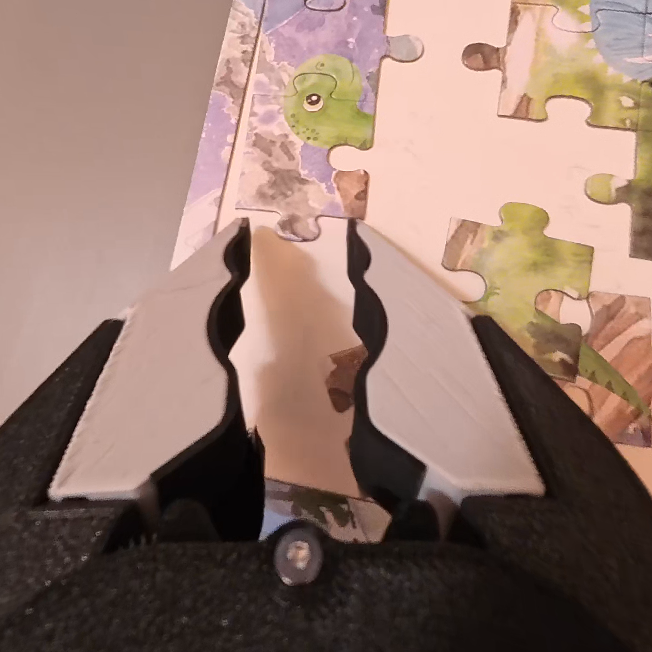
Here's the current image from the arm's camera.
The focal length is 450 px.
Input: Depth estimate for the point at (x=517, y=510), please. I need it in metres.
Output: 0.066m
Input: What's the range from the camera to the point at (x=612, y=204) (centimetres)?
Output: 15.2cm
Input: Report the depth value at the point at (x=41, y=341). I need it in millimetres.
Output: 158mm
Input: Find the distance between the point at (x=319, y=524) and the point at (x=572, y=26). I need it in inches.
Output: 7.7in
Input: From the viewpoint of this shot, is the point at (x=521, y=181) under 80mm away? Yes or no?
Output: No
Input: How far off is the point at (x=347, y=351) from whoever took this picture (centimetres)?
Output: 15.4cm
